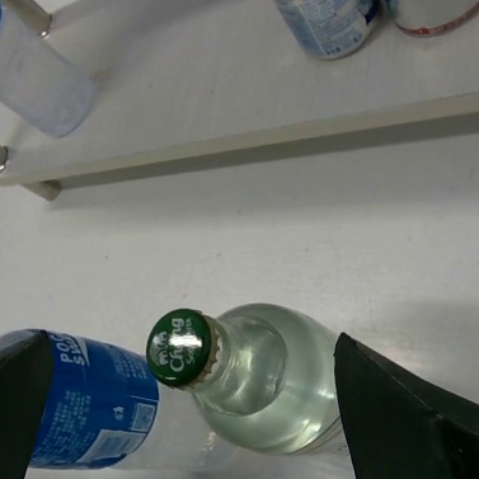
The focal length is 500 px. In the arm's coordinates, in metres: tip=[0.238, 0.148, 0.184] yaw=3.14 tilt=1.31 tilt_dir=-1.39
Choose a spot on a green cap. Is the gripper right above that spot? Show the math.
Green cap: at (181, 347)
Spot straight below the gripper: (223, 360)
Gap right in the image: about -0.011 m
Gap up in the image: about 0.005 m
Image right, in the arm's axes = (cos(yaw), sin(yaw)) = (cos(3.14), sin(3.14)) = (-1.000, 0.002)
Image up, in the arm's axes = (-sin(yaw), cos(yaw)) = (-0.002, -1.000)
Move = gap right * image right + gap up * image up = -0.011 * (-1.000, 0.002) + 0.005 * (-0.002, -1.000) = (0.011, -0.005) m
Goal = tip + move = (0.238, 0.148) + (0.011, -0.005) = (0.249, 0.143) m
Length of the move = sqrt(0.011^2 + (-0.005)^2) = 0.012 m
Lined up (within 0.02 m)? 0.012 < 0.02, so yes
